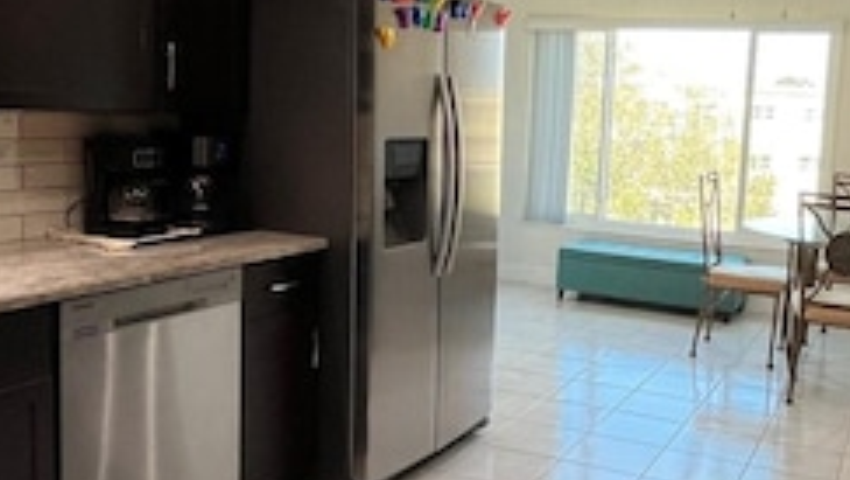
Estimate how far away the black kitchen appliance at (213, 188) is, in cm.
316.6
